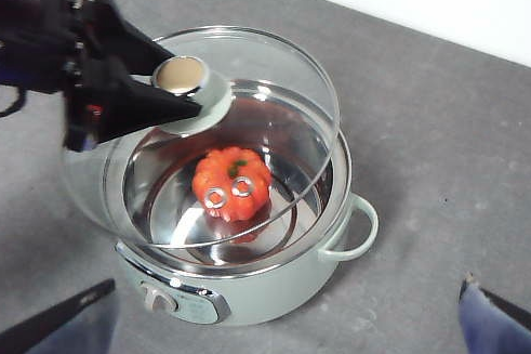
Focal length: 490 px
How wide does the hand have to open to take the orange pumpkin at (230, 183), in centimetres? roughly 7.4 centimetres
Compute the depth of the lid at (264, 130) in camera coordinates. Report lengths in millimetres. roughly 527 millimetres
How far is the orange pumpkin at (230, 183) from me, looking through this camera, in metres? roughly 0.485 metres
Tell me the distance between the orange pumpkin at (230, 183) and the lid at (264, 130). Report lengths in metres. roughly 0.079 metres
